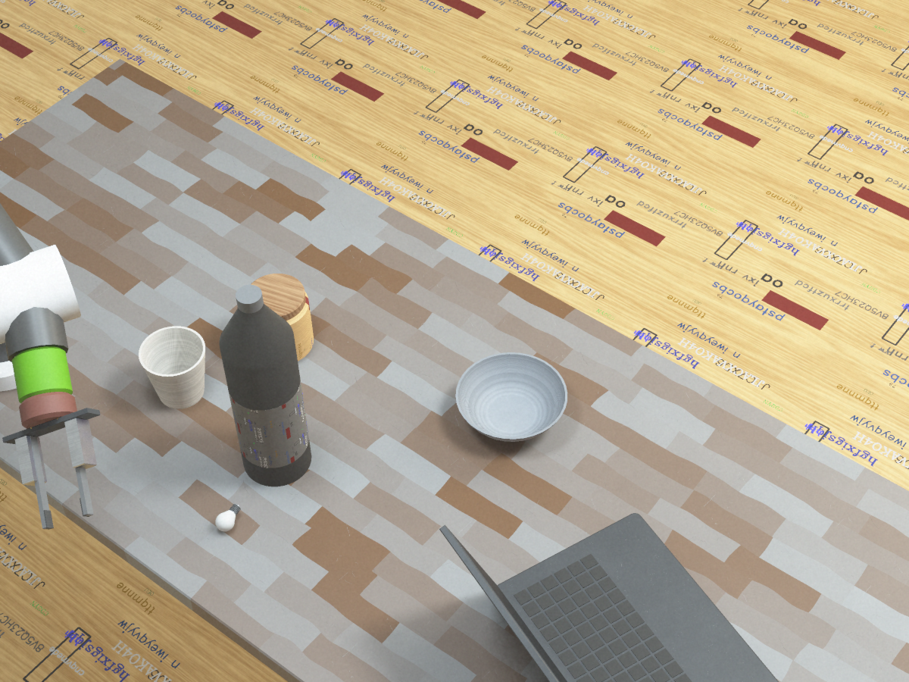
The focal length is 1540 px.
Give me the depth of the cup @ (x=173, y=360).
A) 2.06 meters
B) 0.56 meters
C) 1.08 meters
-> A) 2.06 meters
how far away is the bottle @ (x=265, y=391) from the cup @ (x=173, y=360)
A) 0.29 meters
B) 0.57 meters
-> A) 0.29 meters
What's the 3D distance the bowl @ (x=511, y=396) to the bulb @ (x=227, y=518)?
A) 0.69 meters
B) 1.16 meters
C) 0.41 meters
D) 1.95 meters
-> C) 0.41 meters
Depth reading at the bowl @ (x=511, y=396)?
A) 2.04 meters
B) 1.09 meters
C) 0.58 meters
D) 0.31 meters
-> A) 2.04 meters
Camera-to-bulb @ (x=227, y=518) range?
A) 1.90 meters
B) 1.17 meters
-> A) 1.90 meters
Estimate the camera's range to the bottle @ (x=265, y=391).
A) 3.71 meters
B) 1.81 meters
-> B) 1.81 meters
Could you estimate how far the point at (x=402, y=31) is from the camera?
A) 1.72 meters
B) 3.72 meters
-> B) 3.72 meters
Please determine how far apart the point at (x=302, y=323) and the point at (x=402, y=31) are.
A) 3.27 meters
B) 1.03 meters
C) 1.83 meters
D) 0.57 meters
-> C) 1.83 meters
